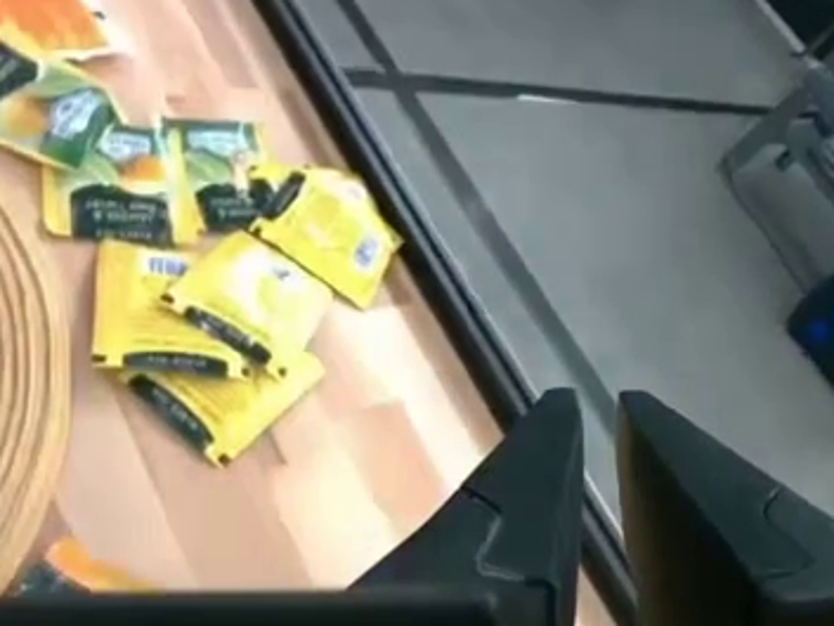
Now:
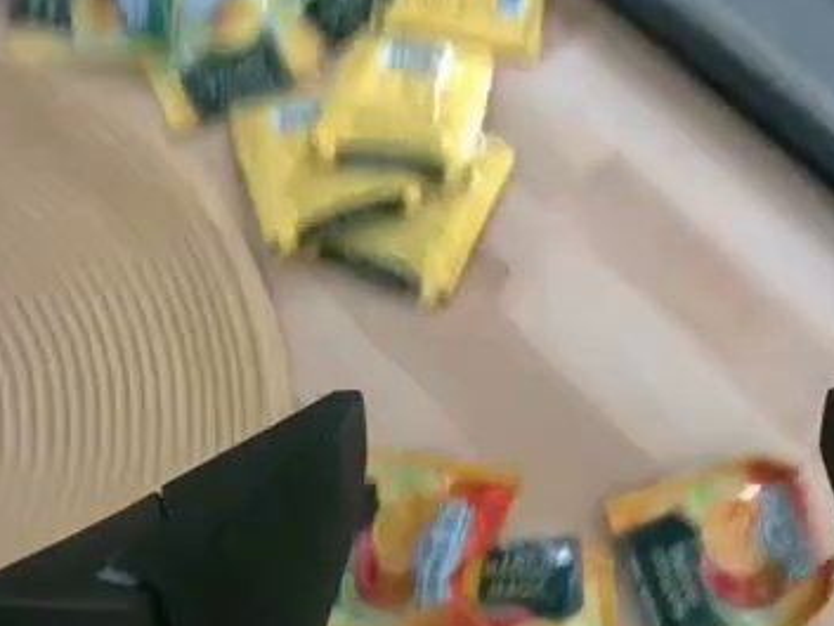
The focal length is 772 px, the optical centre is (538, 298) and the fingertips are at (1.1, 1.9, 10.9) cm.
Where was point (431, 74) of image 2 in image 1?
[282, 285]
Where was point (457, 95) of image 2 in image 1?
[296, 309]
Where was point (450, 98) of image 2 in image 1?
[290, 308]
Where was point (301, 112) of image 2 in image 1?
[167, 265]
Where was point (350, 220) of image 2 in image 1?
[176, 362]
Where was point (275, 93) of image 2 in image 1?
[150, 242]
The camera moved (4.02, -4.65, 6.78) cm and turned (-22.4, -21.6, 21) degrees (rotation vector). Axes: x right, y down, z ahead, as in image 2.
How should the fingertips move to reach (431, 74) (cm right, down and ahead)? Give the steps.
In image 1: (282, 285)
Lens distortion: small
With the camera's turn undone = (282, 285) rotated by (22.4, 21.6, -21) degrees = (528, 21)
Shift in x = 528 - 431 = 97 px
Pixels from centre = 528 - 538 = -10 px
Depth = (focal length * move right - pixels from centre * move ahead) / shift = (772 * 4.02 - (-10) * 6.78) / 97 = (3103.44 - (-67.8)) / 97 = 3171.24 / 97 = 32.7 cm
Right of the camera = (x - centre x) * depth / focal length = (431 - 538) * 32.7 / 772 = -4.5 cm
Down from the camera = (y - centre y) * depth / focal length = (74 - 298) * 32.7 / 772 = -9.5 cm
Offset = (right, down, depth) - fingertips = (-4.5, -9.5, 32.7) - (1.1, 1.9, 10.9) = (-5.6, -11.4, 21.8) cm
Between the fingers? no
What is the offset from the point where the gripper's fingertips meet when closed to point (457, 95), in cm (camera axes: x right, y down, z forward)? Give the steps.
In image 1: (296, 309)
Lens distortion: small
With the camera's turn undone = (296, 309) rotated by (22.4, 21.6, -21) degrees = (550, 39)
Shift in x = 550 - 457 = 93 px
Pixels from centre = 550 - 538 = 12 px
Depth = (focal length * move right - pixels from centre * move ahead) / shift = (772 * 4.02 - 12 * 6.78) / 93 = (3103.44 - 81.36) / 93 = 3022.08 / 93 = 32.5 cm
Right of the camera = (x - centre x) * depth / focal length = (457 - 538) * 32.5 / 772 = -3.4 cm
Down from the camera = (y - centre y) * depth / focal length = (95 - 298) * 32.5 / 772 = -8.5 cm
Offset = (right, down, depth) - fingertips = (-3.4, -8.5, 32.5) - (1.1, 1.9, 10.9) = (-4.5, -10.4, 21.6) cm
Between the fingers? no
